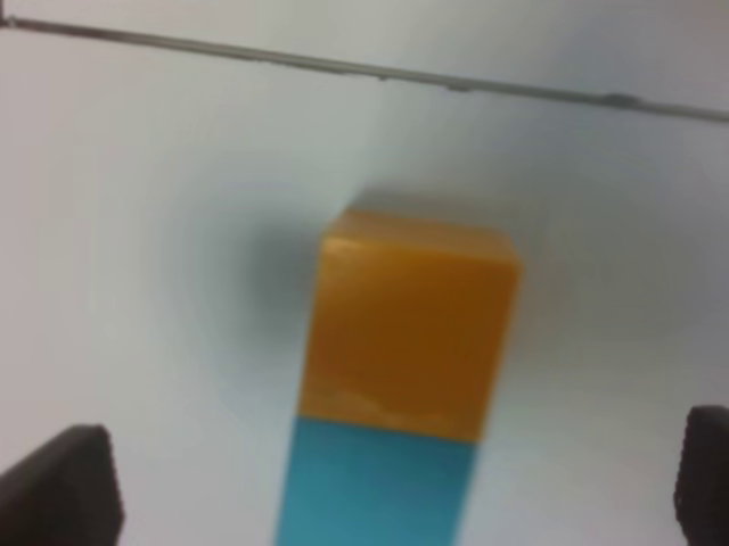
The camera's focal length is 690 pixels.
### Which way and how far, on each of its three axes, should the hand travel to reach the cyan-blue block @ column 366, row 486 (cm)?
Estimate: 0 centimeters left, 3 centimeters down and 2 centimeters forward.

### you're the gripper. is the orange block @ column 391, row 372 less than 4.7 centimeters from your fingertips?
Yes.

